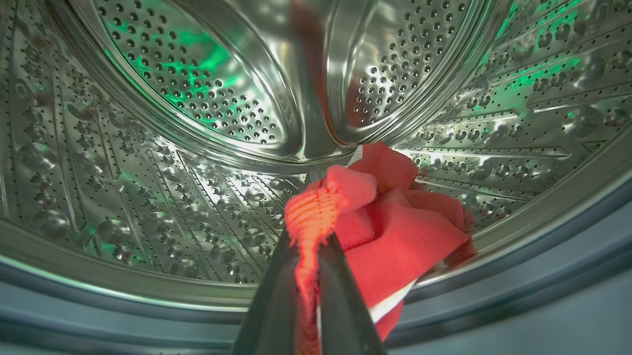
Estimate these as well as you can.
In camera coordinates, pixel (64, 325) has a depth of 126 mm.
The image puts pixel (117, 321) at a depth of 143 mm.
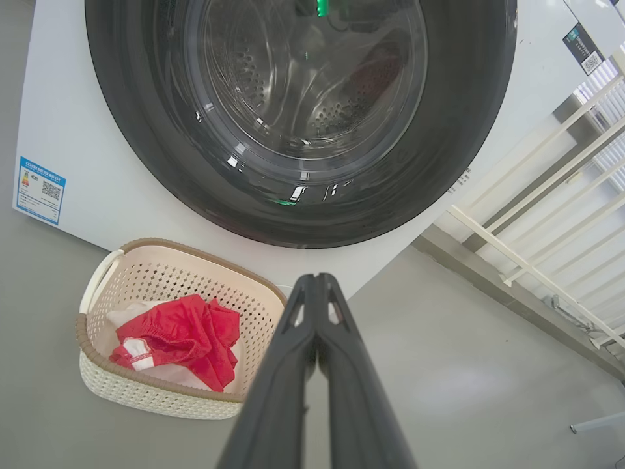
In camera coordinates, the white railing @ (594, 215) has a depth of 1437 mm.
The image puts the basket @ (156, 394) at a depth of 381 mm.
